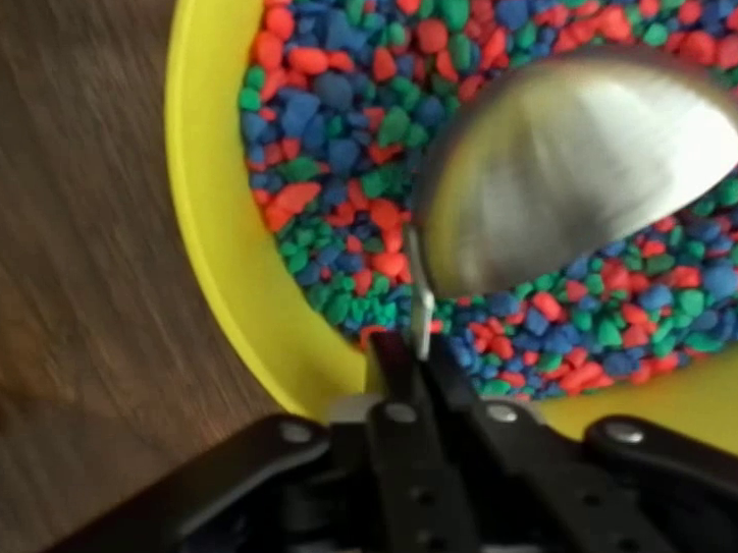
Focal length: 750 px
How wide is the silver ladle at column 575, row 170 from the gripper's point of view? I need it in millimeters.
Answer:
35
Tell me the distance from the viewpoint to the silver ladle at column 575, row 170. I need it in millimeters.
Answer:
128
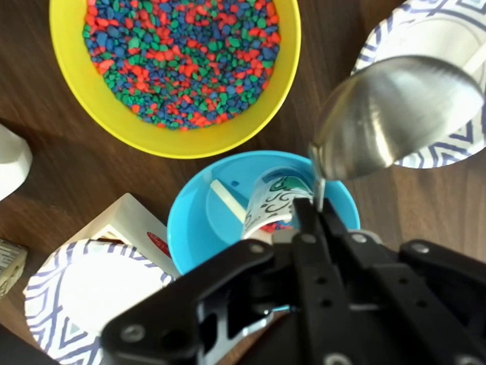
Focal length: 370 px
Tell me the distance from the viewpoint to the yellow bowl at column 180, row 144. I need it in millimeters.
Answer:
309
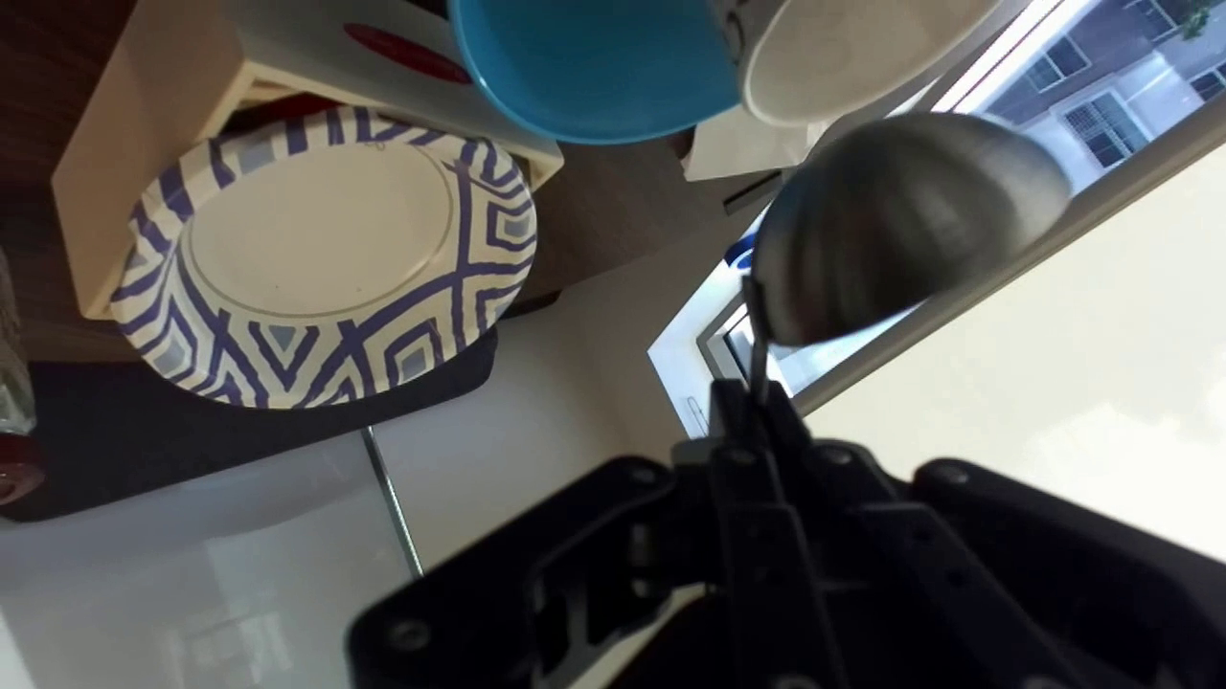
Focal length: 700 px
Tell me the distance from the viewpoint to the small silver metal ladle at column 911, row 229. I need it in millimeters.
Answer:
128
